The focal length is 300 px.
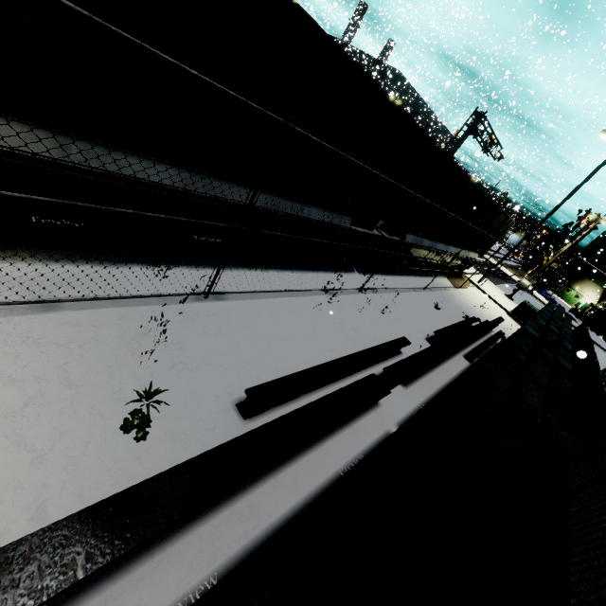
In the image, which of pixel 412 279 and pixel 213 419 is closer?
pixel 213 419

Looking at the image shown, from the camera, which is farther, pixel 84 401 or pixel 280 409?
pixel 280 409

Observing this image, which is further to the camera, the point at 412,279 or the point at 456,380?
the point at 412,279

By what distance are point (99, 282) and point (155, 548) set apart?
335 cm

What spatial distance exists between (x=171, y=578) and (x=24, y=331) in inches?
117

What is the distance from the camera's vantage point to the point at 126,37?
2.44m

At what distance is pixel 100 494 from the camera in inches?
107

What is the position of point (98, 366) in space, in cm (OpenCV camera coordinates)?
(-239, 75, 354)

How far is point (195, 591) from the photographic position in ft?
8.47

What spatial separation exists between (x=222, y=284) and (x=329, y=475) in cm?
369

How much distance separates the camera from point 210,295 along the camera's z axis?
214 inches

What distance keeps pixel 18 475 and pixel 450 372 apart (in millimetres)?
8706

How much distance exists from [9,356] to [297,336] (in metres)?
4.09

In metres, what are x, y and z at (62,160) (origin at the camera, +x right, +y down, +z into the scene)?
(-2.68, -1.58, 3.37)

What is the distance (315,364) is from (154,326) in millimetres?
2809

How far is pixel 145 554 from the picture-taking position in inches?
102

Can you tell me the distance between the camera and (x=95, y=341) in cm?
375

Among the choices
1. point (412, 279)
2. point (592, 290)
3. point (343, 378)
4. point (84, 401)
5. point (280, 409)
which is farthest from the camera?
point (592, 290)

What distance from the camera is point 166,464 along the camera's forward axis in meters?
3.17

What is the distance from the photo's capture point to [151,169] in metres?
4.05

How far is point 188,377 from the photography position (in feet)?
13.3

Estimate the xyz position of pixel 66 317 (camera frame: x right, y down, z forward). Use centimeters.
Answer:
(-296, 18, 379)

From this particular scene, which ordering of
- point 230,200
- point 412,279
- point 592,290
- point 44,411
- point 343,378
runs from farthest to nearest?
point 592,290 → point 412,279 → point 343,378 → point 230,200 → point 44,411
